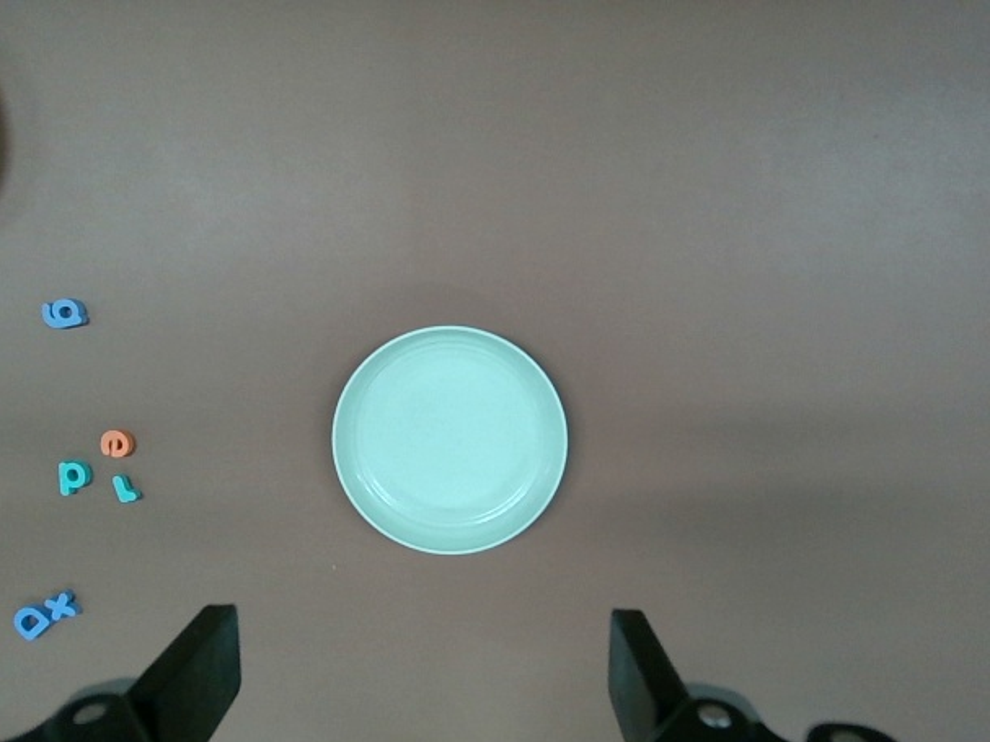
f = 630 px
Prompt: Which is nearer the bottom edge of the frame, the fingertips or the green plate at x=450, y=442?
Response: the fingertips

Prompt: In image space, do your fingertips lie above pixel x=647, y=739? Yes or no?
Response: yes

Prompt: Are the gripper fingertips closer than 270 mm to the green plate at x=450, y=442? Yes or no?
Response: no

